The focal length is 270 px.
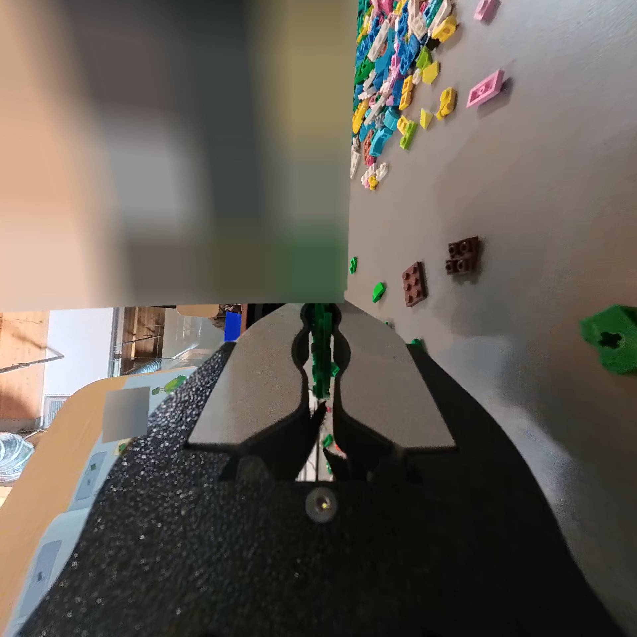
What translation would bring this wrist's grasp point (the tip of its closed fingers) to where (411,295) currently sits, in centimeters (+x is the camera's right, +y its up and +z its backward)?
(5.8, 0.5, -2.4)

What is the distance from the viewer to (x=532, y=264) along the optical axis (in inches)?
3.96

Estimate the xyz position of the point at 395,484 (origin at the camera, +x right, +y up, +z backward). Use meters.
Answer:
(0.015, -0.033, -0.053)

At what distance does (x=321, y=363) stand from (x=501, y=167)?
11.6cm

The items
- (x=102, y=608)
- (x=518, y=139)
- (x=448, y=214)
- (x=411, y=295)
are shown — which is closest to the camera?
(x=102, y=608)

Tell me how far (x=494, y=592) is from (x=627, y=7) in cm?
15.4

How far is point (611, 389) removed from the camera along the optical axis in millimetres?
76

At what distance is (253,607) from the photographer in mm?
38

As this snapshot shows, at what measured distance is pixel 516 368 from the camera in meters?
0.103

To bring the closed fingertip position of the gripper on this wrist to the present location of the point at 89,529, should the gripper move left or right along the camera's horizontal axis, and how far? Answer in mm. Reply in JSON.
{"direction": "left", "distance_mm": 43}

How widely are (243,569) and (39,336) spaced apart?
4.471 meters

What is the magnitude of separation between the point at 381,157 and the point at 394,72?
5.6 centimetres

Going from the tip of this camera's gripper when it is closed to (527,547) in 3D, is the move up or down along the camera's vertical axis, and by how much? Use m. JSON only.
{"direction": "down", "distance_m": 0.050}

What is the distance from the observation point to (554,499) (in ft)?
0.287

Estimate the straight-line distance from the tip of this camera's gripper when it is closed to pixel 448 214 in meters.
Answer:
0.085

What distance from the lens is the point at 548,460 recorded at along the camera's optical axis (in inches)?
3.54

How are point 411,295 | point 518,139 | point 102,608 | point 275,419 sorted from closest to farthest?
point 102,608 → point 275,419 → point 518,139 → point 411,295

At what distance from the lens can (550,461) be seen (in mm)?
90

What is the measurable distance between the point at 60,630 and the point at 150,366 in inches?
176.09

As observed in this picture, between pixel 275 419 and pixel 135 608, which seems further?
pixel 275 419

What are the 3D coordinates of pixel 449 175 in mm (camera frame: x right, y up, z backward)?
(72, 79, -148)

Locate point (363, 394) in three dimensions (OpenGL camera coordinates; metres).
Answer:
(0.013, -0.022, -0.076)

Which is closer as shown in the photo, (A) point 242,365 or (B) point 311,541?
(B) point 311,541

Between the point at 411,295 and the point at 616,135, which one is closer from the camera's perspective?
the point at 616,135

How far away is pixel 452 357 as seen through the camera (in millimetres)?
135

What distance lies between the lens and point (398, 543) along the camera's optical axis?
0.147ft

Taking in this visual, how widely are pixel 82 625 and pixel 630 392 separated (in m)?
0.125
